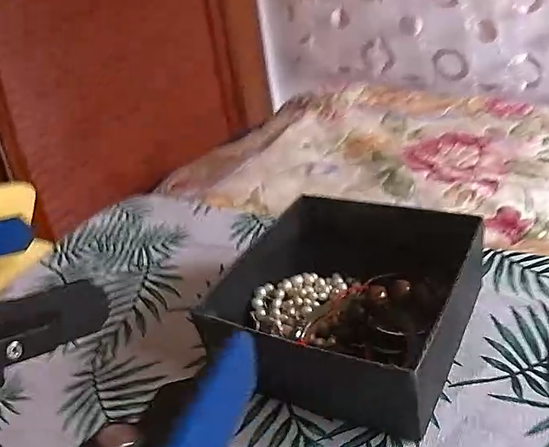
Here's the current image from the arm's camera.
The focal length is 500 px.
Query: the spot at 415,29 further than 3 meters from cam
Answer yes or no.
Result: no
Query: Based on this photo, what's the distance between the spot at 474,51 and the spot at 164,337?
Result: roughly 1.932 meters
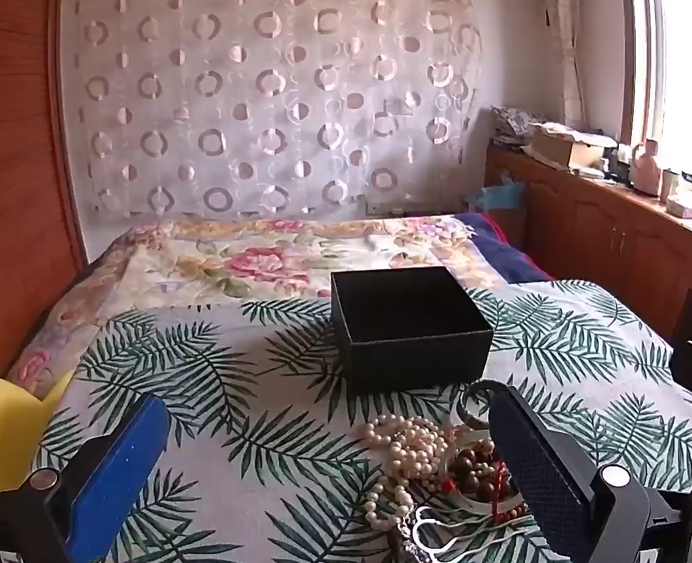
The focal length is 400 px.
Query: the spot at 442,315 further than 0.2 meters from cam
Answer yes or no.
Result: yes
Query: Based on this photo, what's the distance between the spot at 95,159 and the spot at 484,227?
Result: roughly 2.029 meters
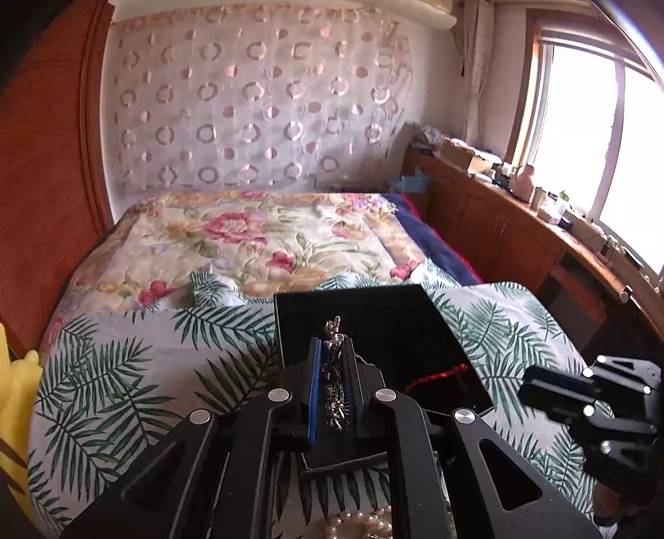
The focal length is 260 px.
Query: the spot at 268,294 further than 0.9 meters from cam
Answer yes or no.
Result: no
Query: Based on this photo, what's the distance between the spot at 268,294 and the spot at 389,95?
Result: roughly 1.829 meters
